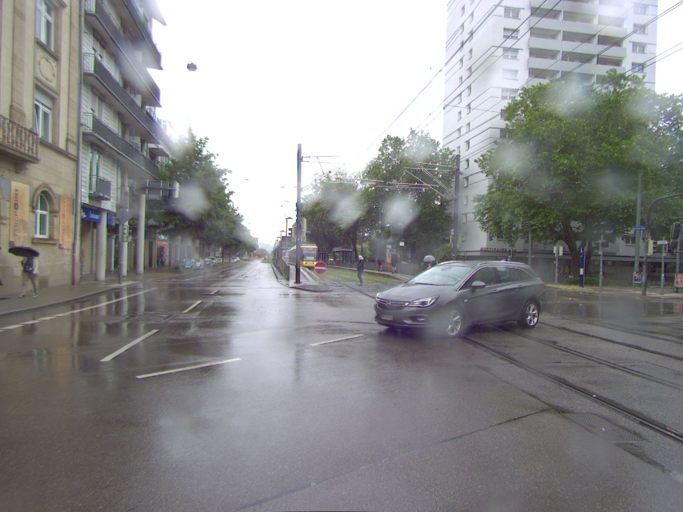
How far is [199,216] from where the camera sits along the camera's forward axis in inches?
1589

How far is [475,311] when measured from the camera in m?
8.71

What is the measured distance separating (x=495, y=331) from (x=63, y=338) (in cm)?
1839

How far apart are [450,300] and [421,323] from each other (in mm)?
711

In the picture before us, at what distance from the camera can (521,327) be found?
30.4 ft

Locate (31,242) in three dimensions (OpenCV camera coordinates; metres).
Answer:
(-11.90, -0.48, 15.83)

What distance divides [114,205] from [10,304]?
1509 cm

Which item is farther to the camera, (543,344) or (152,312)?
(152,312)

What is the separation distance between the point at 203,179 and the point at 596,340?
37.6 metres

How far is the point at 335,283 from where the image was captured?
65.3 ft

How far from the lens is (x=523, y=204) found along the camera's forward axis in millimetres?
43625

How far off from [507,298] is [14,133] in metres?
16.1

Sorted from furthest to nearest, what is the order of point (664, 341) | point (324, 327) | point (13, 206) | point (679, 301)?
point (324, 327), point (13, 206), point (679, 301), point (664, 341)

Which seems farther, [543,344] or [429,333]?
[429,333]

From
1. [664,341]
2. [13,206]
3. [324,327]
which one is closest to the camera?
[664,341]

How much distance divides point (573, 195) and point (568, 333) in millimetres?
40827

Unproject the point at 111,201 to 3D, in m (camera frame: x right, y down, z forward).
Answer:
(-13.71, -3.15, 24.74)

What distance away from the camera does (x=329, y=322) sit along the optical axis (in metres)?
19.6

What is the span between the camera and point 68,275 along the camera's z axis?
739 inches

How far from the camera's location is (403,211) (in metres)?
63.1

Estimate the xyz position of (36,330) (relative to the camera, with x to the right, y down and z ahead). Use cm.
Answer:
(-1197, 280, 1619)

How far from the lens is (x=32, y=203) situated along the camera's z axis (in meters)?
15.7

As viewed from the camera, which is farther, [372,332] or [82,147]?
[82,147]
